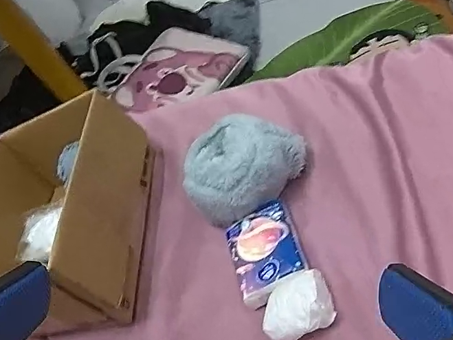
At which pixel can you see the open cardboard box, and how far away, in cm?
(104, 231), 41.0cm
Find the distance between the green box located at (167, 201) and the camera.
I can't spot any green box.
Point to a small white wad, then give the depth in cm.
(298, 304), 32.2cm
